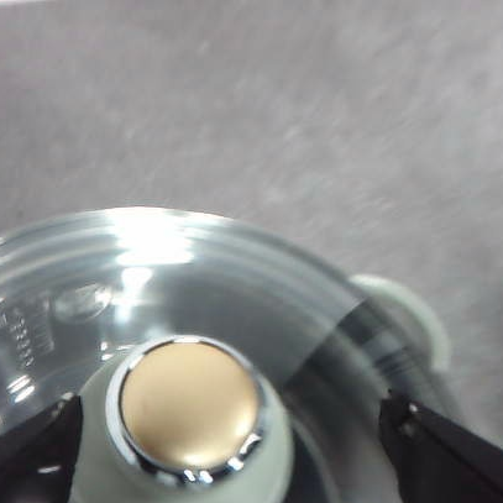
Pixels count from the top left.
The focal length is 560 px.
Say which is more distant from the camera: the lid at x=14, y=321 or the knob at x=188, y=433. The lid
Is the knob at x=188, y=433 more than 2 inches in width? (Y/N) N
